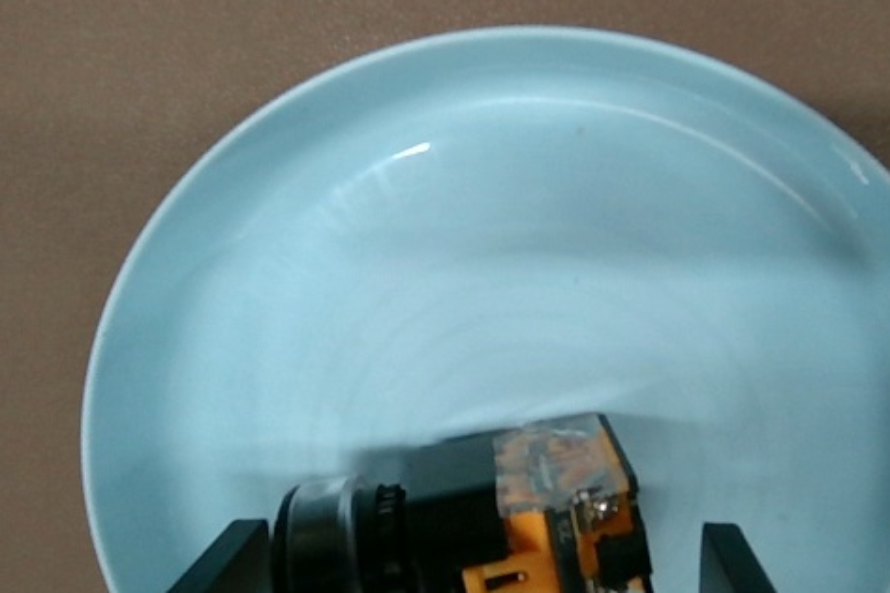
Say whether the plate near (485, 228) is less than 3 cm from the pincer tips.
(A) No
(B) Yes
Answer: A
